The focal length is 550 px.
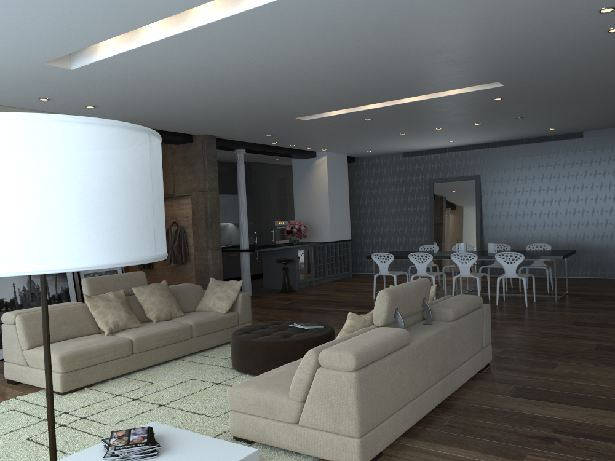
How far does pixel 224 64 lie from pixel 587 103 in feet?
18.9

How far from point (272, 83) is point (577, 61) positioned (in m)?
3.25

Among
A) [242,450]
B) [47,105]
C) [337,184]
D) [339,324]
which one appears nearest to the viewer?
[242,450]

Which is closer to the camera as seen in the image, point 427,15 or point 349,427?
point 349,427

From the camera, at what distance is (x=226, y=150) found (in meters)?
11.5

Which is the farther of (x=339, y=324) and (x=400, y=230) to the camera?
(x=400, y=230)

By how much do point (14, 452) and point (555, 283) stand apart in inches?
301

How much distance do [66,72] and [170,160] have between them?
4543 millimetres

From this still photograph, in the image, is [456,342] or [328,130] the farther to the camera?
[328,130]

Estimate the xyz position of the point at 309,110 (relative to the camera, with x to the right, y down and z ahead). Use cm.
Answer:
(3, -169, 773)

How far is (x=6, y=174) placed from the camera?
122cm

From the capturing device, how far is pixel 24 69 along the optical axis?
5.13 meters

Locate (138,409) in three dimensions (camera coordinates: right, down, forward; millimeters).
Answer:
(-1334, 1416, 4299)

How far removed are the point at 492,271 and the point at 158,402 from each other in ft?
31.2

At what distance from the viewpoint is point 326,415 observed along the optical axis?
3.16m

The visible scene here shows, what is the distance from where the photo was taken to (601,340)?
5.91 meters

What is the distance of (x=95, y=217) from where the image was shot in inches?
52.0

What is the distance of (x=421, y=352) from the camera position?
3.77 meters

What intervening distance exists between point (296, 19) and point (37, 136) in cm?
330

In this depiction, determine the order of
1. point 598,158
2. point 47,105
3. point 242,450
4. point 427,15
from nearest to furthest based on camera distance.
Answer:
point 242,450
point 427,15
point 47,105
point 598,158

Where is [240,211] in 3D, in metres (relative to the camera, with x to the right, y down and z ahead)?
(-1.32, -0.38, 10.72)

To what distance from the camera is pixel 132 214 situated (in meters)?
1.41

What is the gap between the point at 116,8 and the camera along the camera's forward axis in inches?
151
